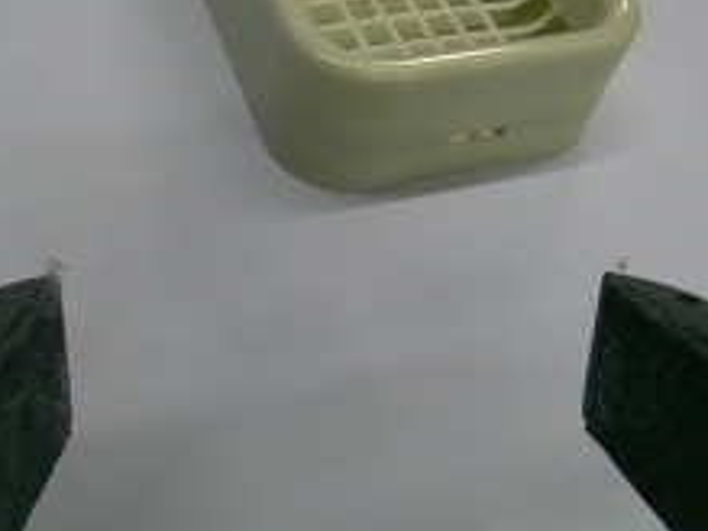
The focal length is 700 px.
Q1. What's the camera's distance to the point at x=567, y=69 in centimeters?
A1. The point at x=567, y=69 has a depth from the camera of 16.0 centimetres.

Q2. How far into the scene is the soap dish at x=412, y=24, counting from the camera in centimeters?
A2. In this image, the depth of the soap dish at x=412, y=24 is roughly 17.8 centimetres.

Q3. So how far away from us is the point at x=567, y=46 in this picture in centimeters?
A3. The distance between the camera and the point at x=567, y=46 comes out to 15.7 centimetres.

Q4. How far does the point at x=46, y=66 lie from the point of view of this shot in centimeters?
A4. The camera sees the point at x=46, y=66 at a depth of 17.0 centimetres.

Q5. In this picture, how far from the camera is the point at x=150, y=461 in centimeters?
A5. From where the picture was taken, the point at x=150, y=461 is about 12.2 centimetres away.

